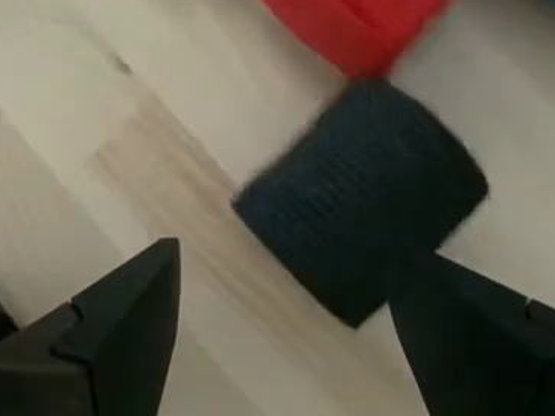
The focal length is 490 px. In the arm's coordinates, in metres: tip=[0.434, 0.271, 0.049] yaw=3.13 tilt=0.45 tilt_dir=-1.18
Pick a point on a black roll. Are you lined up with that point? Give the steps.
Black roll: pixel (358, 202)
Going straight down, the gripper lands at: (296, 254)
Offset right in the picture ≈ 0.016 m
Offset up in the picture ≈ 0.013 m
Picture right, in the arm's axes = (cos(yaw), sin(yaw)) = (cos(3.13), sin(3.13)) = (-1.000, 0.012)
Picture up, in the arm's axes = (-sin(yaw), cos(yaw)) = (-0.012, -1.000)
Move = offset right × picture right + offset up × picture up = 0.016 × (-1.000, 0.012) + 0.013 × (-0.012, -1.000) = (-0.016, -0.013) m
Target = tip + move = (0.434, 0.271) + (-0.016, -0.013) = (0.418, 0.258) m
Distance to move = √((-0.016)² + (-0.013)²) = 0.021 m
Lined up (within 0.02 m)? 0.021 ≥ 0.02, so no
